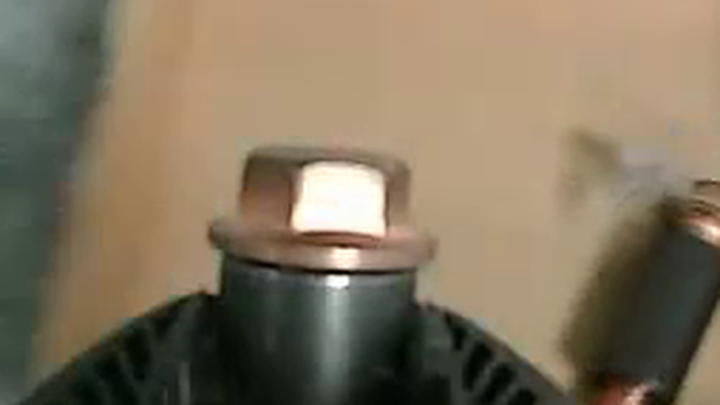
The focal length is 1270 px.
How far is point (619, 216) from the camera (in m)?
0.285
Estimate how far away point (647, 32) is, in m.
0.311
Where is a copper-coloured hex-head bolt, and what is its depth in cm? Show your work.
Location: (313, 205)
Opposite edges: (321, 148), (321, 270)
Size in pixels = 270 - 148 = 122 px
Real size ~ 1.2 cm
Depth = focal length * real size / size in pixels = 1270 * 1.2 / 122 = 12.5 cm
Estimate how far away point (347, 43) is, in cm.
30.3
